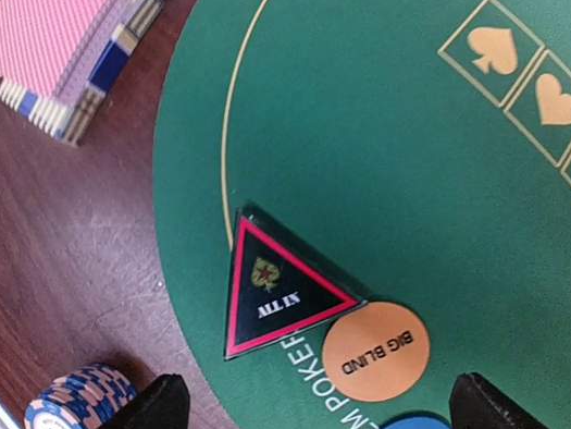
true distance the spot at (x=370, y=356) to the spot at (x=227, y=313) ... 6.6cm
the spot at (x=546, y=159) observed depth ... 15.4cm
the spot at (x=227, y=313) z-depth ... 15.6cm
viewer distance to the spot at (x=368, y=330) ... 15.6cm
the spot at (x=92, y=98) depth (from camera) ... 16.6cm
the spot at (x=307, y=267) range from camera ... 15.3cm
